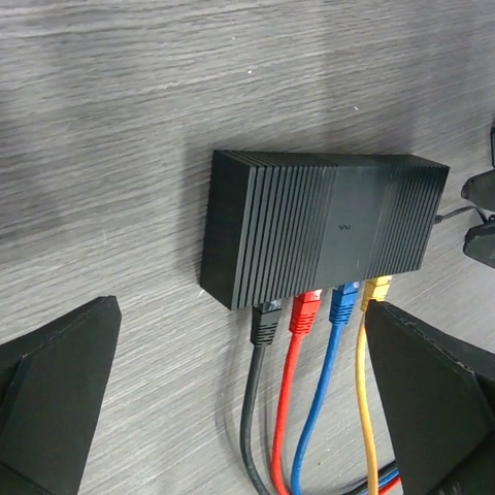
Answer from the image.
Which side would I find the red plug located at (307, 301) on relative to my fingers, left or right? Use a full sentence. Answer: The red plug located at (307, 301) is positioned to the gripper's right.
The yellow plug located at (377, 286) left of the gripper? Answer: No.
